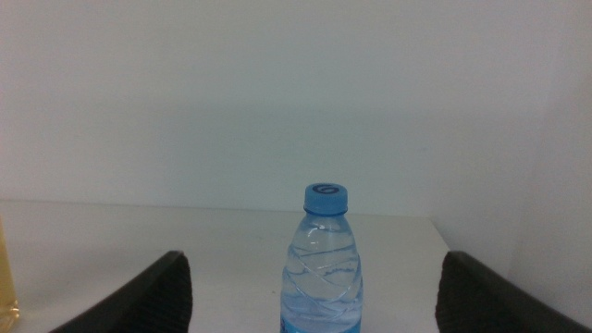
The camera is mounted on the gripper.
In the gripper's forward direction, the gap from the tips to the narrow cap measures 17.5 cm.
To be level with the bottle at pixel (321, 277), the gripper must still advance 15.4 cm.
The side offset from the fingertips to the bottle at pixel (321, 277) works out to 1.3 cm right.
